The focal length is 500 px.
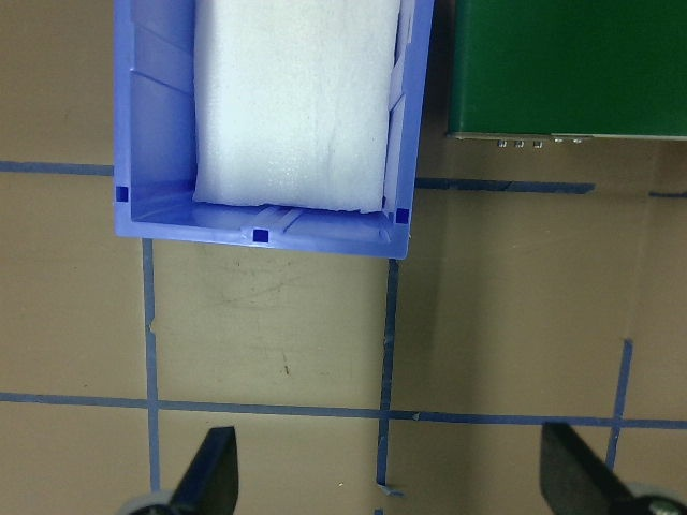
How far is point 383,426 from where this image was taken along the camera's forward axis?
0.517 m

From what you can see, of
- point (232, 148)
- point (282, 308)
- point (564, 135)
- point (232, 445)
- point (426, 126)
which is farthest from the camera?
point (282, 308)

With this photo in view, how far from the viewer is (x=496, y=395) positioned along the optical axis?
1.670ft

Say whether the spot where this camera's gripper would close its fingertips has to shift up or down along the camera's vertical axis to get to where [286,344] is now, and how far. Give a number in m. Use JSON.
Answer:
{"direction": "down", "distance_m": 0.029}

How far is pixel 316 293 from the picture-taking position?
489mm

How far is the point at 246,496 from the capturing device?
534mm

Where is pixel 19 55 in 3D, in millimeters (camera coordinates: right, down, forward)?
(-295, -185, 448)

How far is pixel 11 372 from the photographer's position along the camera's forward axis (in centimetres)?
50.9

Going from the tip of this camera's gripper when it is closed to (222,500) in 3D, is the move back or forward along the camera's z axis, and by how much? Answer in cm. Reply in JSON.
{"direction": "back", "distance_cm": 3.0}

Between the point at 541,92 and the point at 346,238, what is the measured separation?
0.193 meters

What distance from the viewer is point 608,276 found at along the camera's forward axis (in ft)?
1.587

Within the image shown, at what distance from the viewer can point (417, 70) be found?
317mm

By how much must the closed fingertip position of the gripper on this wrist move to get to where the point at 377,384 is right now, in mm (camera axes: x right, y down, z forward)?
(19, 70, 348)

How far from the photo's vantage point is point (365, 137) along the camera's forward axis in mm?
426

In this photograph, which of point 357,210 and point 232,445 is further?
point 357,210

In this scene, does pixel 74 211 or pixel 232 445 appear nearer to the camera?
pixel 232 445

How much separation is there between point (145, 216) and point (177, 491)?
0.891ft

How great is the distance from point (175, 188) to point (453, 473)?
400 mm

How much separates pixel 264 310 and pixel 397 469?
22.1cm

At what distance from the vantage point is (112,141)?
0.462 metres

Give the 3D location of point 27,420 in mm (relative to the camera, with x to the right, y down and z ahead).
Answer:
(-334, 169, 520)

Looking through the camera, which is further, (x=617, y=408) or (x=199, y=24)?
(x=617, y=408)

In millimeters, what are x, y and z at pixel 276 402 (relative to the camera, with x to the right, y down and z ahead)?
(-72, 148, 513)

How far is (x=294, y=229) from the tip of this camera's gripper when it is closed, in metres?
0.219

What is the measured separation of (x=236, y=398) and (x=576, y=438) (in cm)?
42.8

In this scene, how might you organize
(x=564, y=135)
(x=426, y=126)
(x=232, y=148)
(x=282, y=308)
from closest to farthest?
(x=564, y=135)
(x=232, y=148)
(x=426, y=126)
(x=282, y=308)

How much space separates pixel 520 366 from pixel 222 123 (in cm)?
36.7
